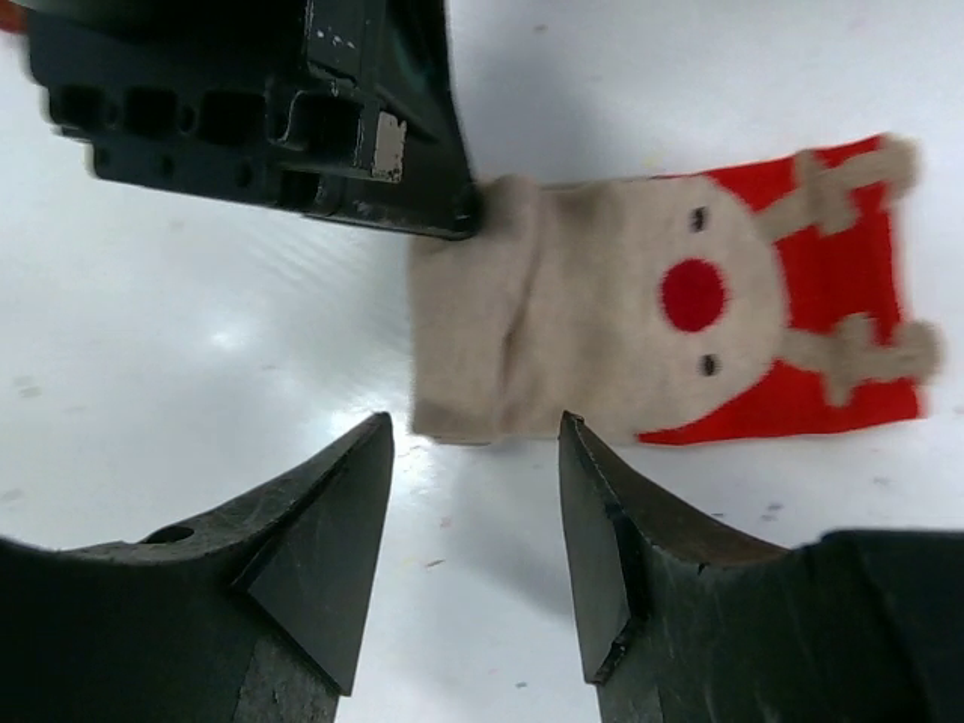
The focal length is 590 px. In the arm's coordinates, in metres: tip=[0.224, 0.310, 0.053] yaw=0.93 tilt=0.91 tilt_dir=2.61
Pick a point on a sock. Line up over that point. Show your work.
Sock: at (714, 305)
Spot straight below the gripper: (487, 425)
Offset right in the image: about 0.065 m
Offset up in the image: about 0.035 m
Image right, in the arm's axes = (cos(yaw), sin(yaw)) = (cos(0.93), sin(0.93)) = (0.598, 0.802)
Image up, in the arm's axes = (-sin(yaw), cos(yaw)) = (-0.802, 0.598)
Move = offset right * image right + offset up * image up = 0.065 * (0.598, 0.802) + 0.035 * (-0.802, 0.598) = (0.011, 0.073) m
Target = tip + move = (0.224, 0.310) + (0.011, 0.073) = (0.235, 0.383) m
Distance to move = sqrt(0.011^2 + 0.073^2) = 0.074 m
Lined up before moving (within 0.02 m)? 0.074 >= 0.02, so no
